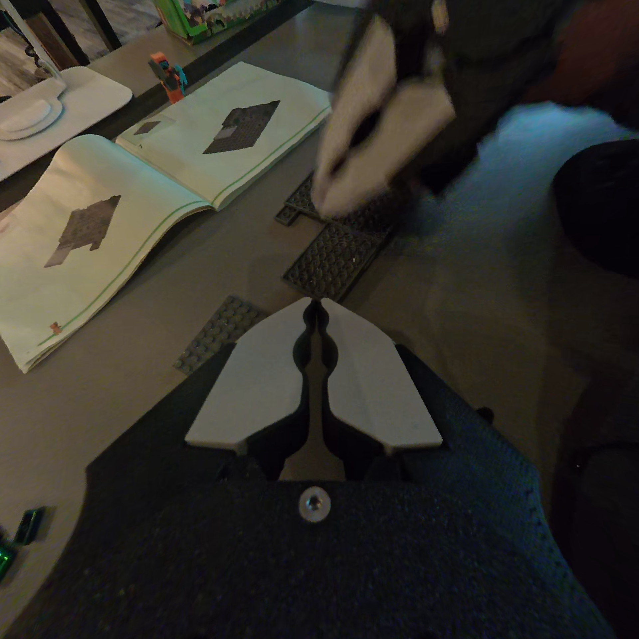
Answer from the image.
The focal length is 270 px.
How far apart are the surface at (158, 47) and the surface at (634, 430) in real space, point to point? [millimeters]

661

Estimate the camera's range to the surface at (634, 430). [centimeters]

13.0

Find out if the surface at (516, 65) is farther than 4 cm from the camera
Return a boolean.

true

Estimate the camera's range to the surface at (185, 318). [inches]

8.1

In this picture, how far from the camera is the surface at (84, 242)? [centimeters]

23.6

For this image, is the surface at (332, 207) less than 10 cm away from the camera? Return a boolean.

false

